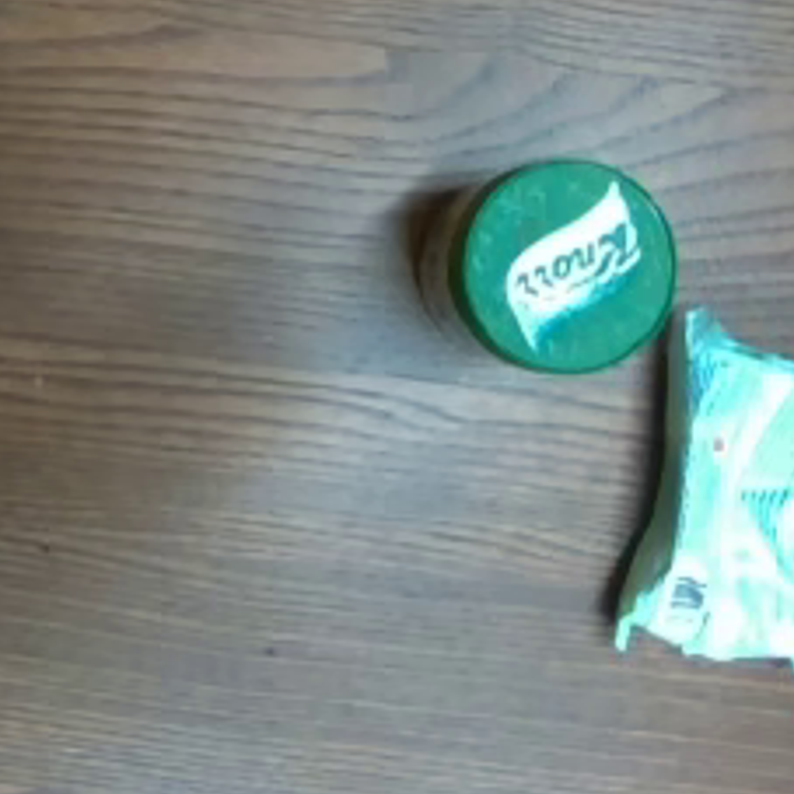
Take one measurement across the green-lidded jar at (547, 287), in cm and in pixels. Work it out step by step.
Physical size ≈ 6.2 cm
Endpoints: (547, 162), (547, 372)
Size in the image = 372 − 162 = 210 px
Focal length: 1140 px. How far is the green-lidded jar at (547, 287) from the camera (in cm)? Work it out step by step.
Distance = focal length × physical size / size in the image = 1140 × 6.2 / 210 = 33.7 cm
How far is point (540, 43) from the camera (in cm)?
42.9
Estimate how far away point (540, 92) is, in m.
0.428
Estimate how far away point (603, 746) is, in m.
0.420
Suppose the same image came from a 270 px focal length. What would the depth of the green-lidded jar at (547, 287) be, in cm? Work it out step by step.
Distance = focal length × physical size / size in the image = 270 × 6.2 / 210 = 8.0 cm
